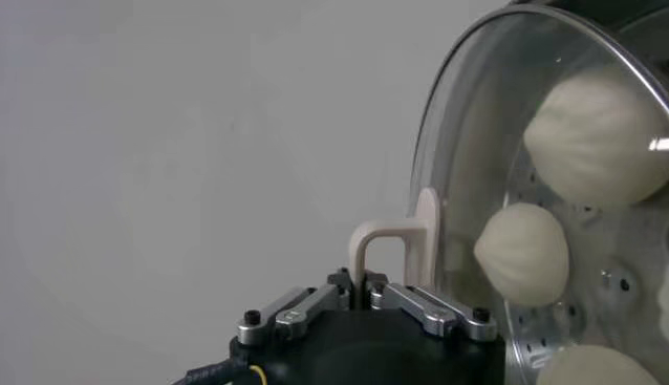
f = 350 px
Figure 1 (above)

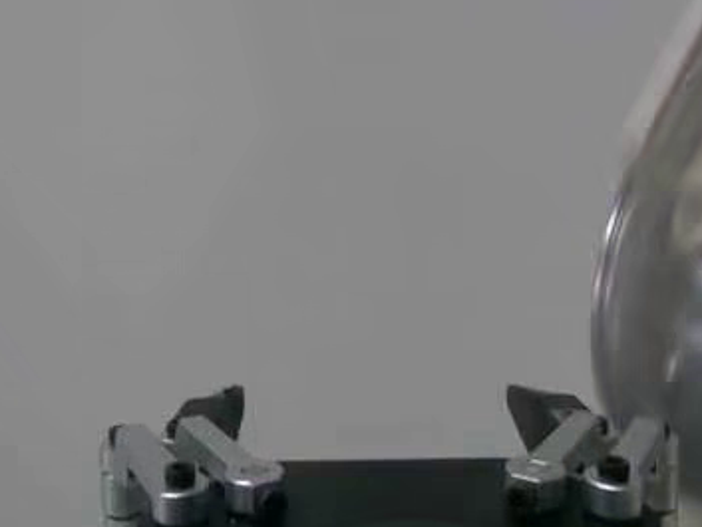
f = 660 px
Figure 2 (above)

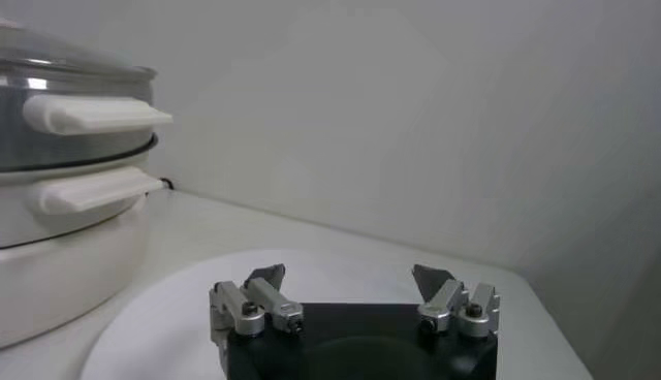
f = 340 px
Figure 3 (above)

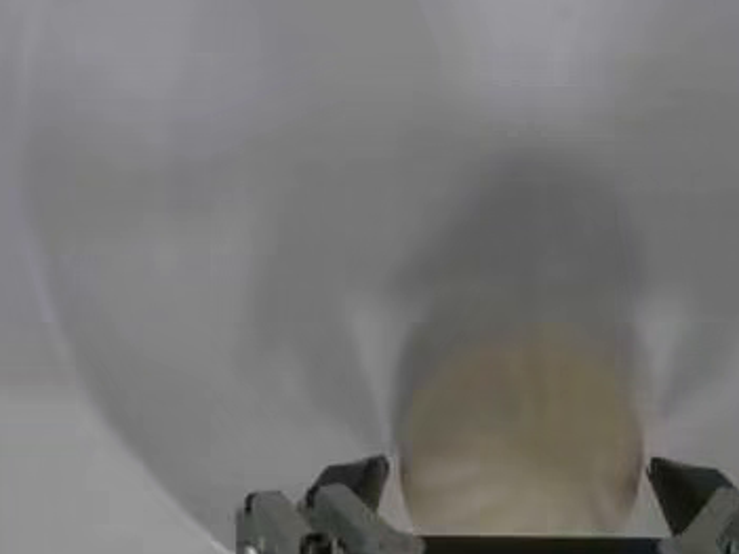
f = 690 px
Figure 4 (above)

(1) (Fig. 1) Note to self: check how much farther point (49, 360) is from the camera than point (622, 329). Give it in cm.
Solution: 33.2 cm
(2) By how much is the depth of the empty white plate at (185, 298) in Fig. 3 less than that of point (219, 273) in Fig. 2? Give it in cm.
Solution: 27.1 cm
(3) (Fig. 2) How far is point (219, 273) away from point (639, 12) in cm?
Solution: 42.4 cm
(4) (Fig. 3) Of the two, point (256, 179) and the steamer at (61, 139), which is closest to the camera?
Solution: The steamer at (61, 139)
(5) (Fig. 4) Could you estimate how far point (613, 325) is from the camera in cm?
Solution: 24.0 cm
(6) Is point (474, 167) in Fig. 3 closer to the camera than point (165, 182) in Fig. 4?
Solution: No
